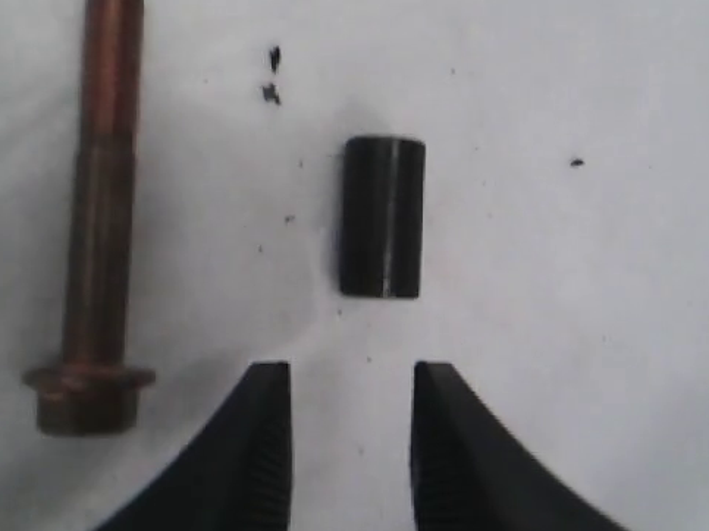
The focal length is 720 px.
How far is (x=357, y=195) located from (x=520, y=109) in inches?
2.74

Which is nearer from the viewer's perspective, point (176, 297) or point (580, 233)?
point (176, 297)

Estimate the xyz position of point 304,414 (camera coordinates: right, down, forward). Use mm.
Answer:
(-11, 32, 159)

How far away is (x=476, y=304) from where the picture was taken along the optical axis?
19.2cm

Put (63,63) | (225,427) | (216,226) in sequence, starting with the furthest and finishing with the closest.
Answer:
(216,226) → (63,63) → (225,427)

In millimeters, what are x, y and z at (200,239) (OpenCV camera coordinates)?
(-30, -5, 141)

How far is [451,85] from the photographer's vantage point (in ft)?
0.594

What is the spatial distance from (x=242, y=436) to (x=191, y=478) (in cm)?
1.0

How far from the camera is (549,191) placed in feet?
0.684

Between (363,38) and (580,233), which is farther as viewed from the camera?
(580,233)

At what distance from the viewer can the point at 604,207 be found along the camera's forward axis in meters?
0.226

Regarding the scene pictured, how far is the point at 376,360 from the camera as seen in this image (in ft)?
0.563

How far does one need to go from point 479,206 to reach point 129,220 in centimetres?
9.6

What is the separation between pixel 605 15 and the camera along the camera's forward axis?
220mm

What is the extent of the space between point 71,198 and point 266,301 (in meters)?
0.045

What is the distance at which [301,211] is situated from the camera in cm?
15.5

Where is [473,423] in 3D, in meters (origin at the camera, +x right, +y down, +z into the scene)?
(0.015, 0.020, 0.095)

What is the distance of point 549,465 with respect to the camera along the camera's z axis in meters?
0.214

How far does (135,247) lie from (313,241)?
1.58 inches

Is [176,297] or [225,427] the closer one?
[225,427]

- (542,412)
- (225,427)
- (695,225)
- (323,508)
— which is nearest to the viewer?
(225,427)

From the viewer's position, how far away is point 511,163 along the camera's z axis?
0.197m

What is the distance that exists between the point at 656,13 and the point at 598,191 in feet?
0.222
